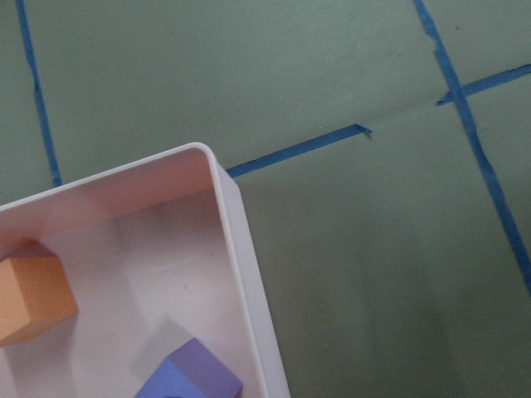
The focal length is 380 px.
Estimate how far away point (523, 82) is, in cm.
32.9
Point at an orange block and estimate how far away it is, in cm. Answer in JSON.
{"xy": [37, 300], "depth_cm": 33.1}
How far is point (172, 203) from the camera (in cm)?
37.2
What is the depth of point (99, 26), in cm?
41.3
